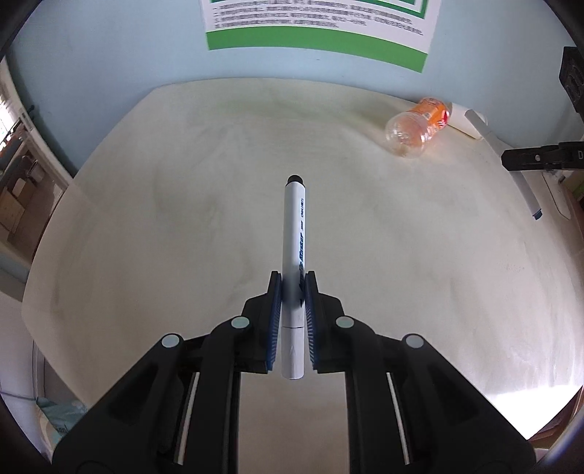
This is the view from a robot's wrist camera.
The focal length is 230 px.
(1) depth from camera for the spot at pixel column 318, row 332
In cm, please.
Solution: approx. 7.3 cm
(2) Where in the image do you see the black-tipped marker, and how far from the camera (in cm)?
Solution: column 292, row 255, 12.2 cm
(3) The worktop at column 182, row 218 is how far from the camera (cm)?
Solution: approx. 24.0 cm
